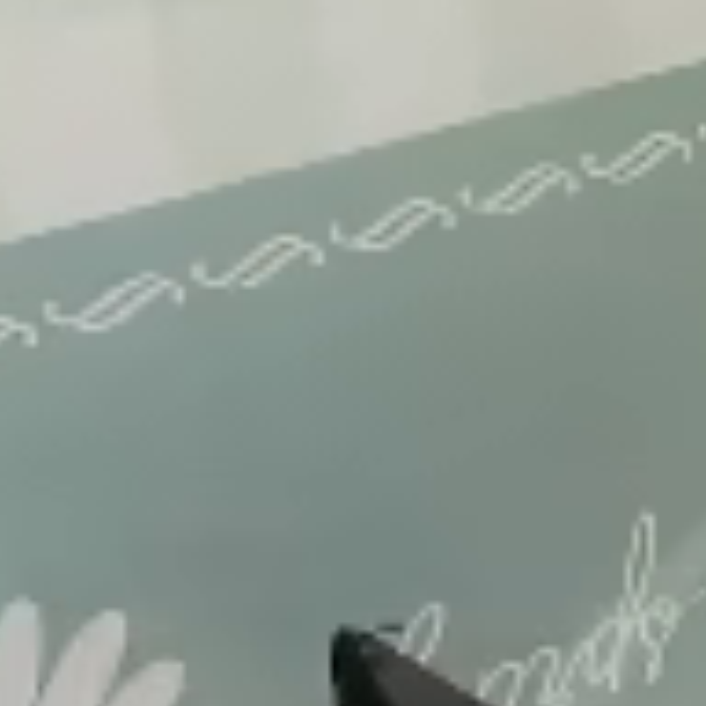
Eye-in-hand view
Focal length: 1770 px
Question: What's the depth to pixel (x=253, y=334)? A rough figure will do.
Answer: Close to 38 centimetres.

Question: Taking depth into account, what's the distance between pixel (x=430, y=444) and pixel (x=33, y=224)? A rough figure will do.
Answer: My estimate is 11 centimetres.

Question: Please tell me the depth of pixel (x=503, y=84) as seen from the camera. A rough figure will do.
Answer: Somewhere near 41 centimetres.

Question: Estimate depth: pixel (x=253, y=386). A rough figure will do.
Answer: 38 centimetres or so.

